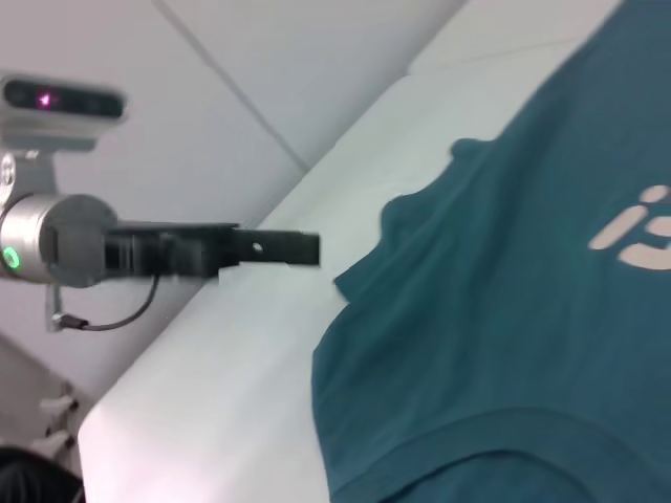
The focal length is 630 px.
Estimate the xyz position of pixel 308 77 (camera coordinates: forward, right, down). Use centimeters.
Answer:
(85.0, -4.3, -23.7)

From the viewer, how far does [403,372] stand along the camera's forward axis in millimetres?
401

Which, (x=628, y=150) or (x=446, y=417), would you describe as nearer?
(x=446, y=417)

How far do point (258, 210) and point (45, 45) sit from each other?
31.4 cm

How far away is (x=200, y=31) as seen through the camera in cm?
77.7

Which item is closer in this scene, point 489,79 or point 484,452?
point 484,452

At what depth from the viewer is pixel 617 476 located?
26.0cm

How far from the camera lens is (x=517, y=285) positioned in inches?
14.93

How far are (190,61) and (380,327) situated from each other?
490mm

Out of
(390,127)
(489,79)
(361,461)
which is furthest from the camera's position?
(390,127)

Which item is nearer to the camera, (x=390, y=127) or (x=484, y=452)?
(x=484, y=452)

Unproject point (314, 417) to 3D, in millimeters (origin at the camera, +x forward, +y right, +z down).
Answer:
(433, -19, 111)

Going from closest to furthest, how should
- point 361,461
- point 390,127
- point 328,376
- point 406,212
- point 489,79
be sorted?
1. point 361,461
2. point 328,376
3. point 406,212
4. point 489,79
5. point 390,127

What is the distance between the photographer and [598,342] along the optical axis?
0.31 m

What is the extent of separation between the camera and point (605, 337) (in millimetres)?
312

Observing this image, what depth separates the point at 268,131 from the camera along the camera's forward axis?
84.5 centimetres

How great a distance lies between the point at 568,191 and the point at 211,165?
52.4cm

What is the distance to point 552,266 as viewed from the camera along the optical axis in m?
0.37

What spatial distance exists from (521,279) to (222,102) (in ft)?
1.78

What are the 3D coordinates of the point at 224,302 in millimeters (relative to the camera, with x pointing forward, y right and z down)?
(724, -133, 55)

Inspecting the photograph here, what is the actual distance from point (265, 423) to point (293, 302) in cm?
14.3

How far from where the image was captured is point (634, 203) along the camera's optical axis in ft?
1.19

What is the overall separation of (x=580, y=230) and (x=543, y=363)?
0.306 ft
